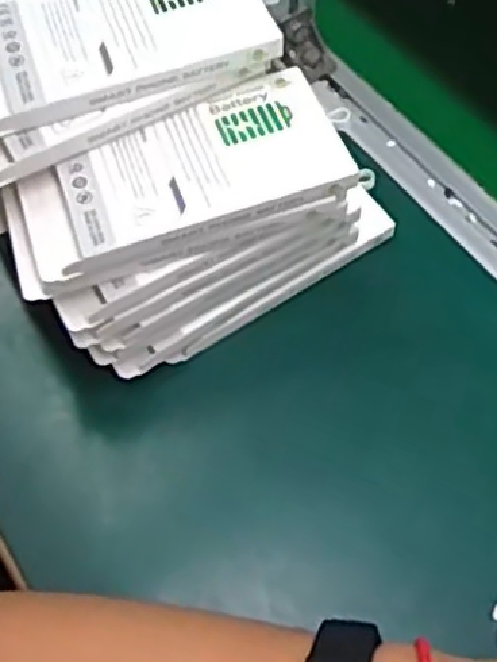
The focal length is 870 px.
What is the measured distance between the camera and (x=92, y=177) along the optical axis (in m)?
0.40

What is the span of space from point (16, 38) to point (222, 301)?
0.17 meters

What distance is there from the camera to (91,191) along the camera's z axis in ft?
1.30

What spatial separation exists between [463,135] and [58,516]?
0.39m

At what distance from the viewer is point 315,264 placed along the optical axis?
1.573 feet

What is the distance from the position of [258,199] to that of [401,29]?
0.30 metres

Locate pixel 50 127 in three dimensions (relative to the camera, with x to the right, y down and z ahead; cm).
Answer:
(-9.2, -9.5, 39.4)

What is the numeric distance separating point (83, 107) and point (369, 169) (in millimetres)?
193

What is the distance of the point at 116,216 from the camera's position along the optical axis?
0.39 m

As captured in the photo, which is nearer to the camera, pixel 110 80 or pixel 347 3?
pixel 110 80

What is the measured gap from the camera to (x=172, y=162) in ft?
1.32

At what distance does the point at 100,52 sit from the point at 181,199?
8.2 cm

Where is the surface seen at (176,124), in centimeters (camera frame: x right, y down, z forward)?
(-3.6, -10.1, 41.7)

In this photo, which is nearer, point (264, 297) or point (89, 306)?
point (89, 306)

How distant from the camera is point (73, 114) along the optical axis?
395 millimetres

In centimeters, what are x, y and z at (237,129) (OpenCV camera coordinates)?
(-0.6, -9.8, 41.1)

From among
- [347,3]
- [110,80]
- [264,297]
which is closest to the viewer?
[110,80]

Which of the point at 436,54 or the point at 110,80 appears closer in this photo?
the point at 110,80

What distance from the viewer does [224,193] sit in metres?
0.39

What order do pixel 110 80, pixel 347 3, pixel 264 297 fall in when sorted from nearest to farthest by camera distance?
pixel 110 80 < pixel 264 297 < pixel 347 3

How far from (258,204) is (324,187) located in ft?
0.11

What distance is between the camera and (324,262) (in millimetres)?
485

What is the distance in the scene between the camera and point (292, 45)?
1.864 feet
